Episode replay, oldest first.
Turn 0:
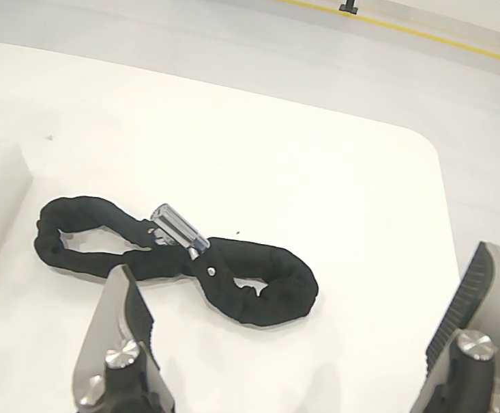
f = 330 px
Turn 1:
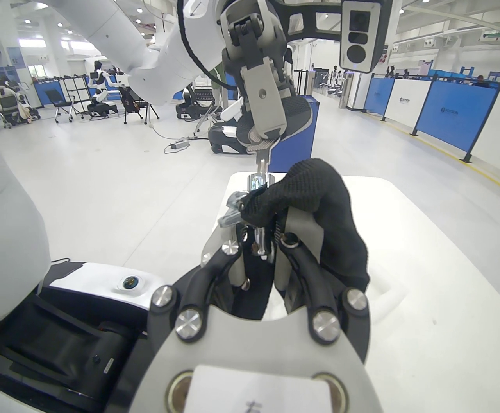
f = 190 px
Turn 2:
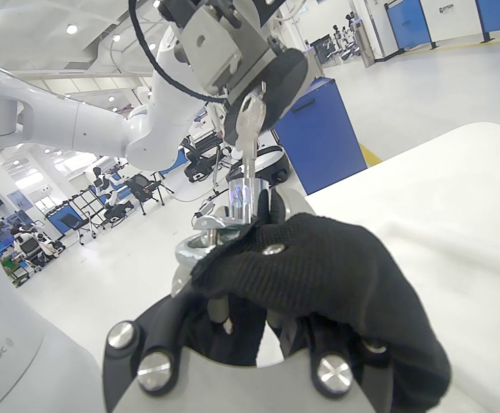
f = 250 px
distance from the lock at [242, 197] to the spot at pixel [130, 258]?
~337.2 cm
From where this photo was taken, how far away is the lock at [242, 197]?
~10.5 cm
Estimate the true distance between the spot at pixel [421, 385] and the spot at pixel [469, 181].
~53.4 cm
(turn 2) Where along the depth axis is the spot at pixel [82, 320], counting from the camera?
~227.6 cm
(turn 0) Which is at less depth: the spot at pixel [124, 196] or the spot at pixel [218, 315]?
The spot at pixel [218, 315]
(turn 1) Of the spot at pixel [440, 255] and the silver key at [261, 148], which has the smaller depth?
The silver key at [261, 148]
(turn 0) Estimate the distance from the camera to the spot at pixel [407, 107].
~172.7 cm
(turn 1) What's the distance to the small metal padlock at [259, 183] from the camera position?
~11.0 cm
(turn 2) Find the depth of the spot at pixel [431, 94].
~262.0 cm
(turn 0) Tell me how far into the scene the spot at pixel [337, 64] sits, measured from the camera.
~199.9 cm
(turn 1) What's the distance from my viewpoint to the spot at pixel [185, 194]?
~186.8 cm
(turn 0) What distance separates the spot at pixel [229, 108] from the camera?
~47.2 cm
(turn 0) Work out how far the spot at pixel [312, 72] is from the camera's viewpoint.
~190.5 cm
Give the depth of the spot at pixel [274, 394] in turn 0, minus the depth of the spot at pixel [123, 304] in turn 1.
-35.3 cm
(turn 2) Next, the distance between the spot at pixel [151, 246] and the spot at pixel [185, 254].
~326.1 cm
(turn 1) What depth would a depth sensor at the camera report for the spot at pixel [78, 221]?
~144.9 cm
